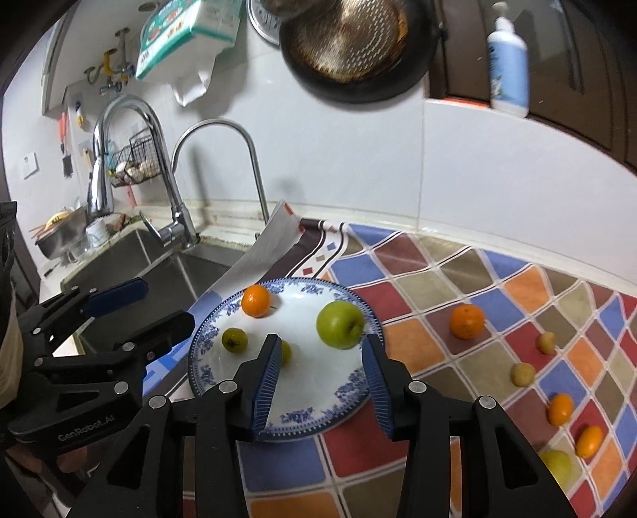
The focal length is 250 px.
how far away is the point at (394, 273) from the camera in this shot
Somewhere near 35.2 centimetres.
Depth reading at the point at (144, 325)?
Looks like 33.4 centimetres.
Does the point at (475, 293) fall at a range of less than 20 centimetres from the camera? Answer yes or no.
no
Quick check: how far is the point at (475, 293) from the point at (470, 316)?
Best guess: 9.2 centimetres.
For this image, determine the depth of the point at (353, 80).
Somewhere near 24.4 centimetres.
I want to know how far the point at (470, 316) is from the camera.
The point at (470, 316) sits about 22.9 centimetres away.
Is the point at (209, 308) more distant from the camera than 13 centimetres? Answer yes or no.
yes
